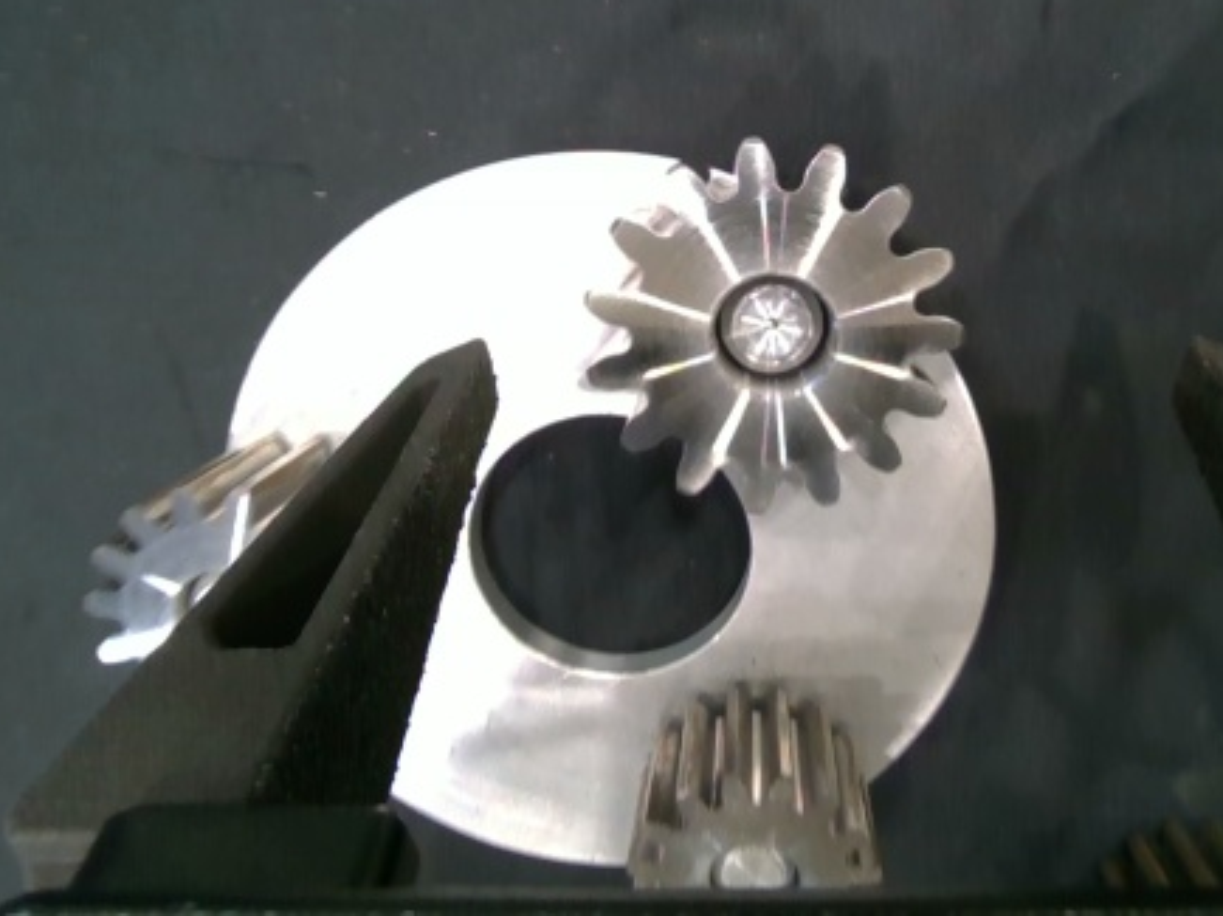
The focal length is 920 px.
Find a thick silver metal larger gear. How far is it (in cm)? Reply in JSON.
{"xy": [779, 328], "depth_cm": 11.7}
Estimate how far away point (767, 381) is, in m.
0.119
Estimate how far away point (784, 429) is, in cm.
12.0
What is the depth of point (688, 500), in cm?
16.7
